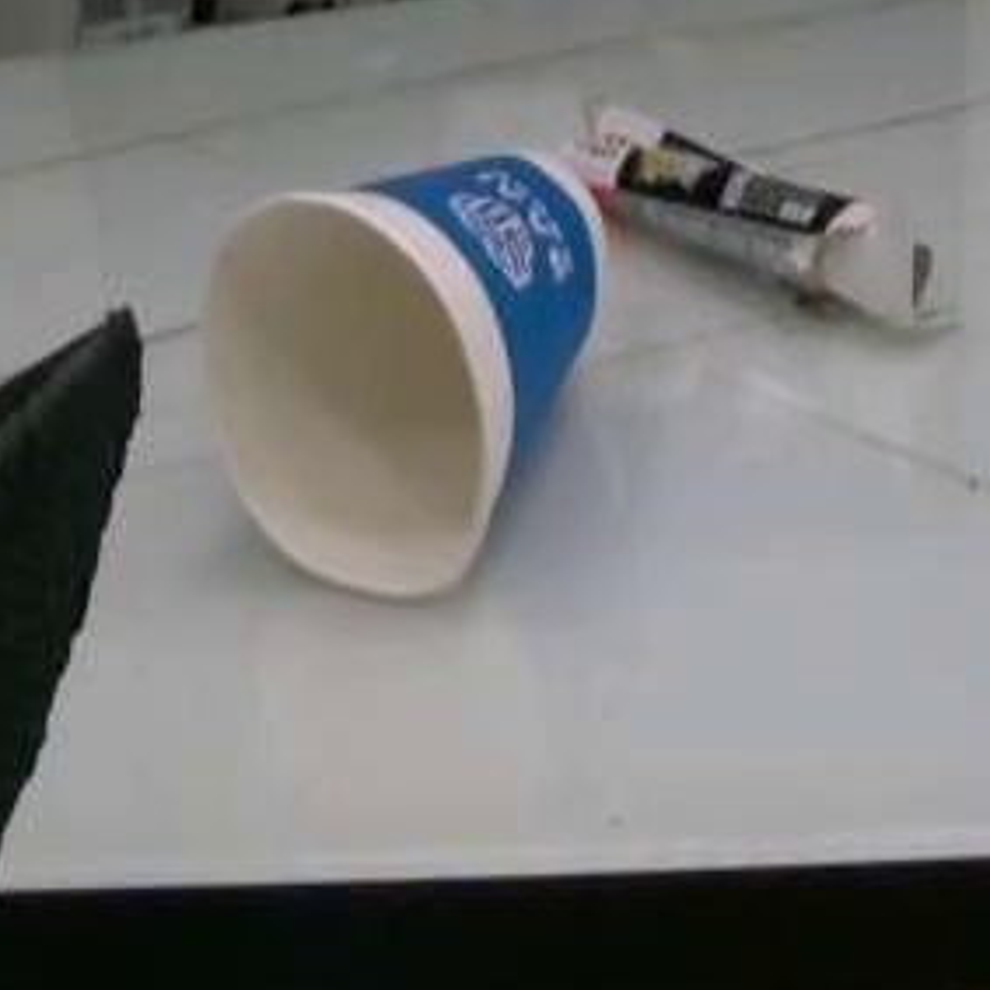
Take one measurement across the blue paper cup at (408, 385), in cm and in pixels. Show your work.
Actual span ≈ 10.4 cm
Edges: (214, 423), (574, 354)
Span in the image = √((574 − 214)² + (423 − 354)²) = 367 px
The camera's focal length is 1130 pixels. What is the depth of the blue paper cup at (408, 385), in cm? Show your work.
Distance = focal length × actual span / span in the image = 1130 × 10.4 / 367 = 32.0 cm
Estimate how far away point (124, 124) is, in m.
0.755
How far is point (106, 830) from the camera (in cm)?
24.7
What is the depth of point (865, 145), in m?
0.524
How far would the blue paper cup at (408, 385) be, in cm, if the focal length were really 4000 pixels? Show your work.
Distance = focal length × actual span / span in the image = 4000 × 10.4 / 367 = 113.4 cm
